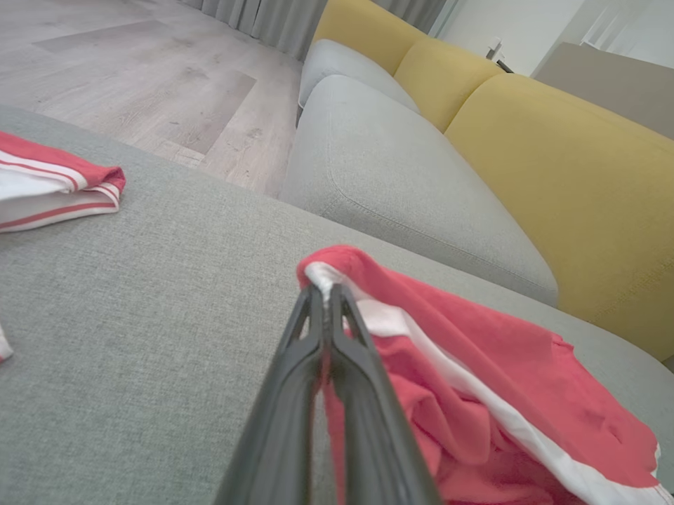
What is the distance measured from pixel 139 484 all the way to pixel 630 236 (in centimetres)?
88.5

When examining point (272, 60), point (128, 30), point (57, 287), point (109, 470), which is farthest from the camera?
point (272, 60)

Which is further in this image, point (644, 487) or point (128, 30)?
point (128, 30)

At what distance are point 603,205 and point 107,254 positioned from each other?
92.8 cm

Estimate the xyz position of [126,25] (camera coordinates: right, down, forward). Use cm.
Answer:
(-110.6, -119.5, 175.8)

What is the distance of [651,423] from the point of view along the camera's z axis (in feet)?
1.15

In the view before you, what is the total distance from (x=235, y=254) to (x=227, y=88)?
5.760ft

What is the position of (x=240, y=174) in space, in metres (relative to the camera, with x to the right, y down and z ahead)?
(-0.321, -0.259, 1.138)

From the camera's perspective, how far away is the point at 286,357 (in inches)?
2.98

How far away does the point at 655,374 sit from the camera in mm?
490

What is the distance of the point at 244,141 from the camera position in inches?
53.20

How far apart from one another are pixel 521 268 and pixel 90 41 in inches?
72.11

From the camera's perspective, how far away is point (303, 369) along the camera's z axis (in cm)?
7.3

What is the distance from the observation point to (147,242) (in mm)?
225

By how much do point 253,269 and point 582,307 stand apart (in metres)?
0.76

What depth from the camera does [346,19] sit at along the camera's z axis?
2.42m

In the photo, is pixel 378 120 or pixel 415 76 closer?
pixel 378 120

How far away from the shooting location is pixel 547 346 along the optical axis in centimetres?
27.2

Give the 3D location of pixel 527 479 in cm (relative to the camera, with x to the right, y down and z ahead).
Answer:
(10.1, 12.0, 17.6)

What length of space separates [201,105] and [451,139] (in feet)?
3.47

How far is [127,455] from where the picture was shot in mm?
132

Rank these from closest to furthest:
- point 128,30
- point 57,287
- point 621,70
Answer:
point 57,287 < point 621,70 < point 128,30

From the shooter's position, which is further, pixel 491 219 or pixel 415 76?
pixel 415 76
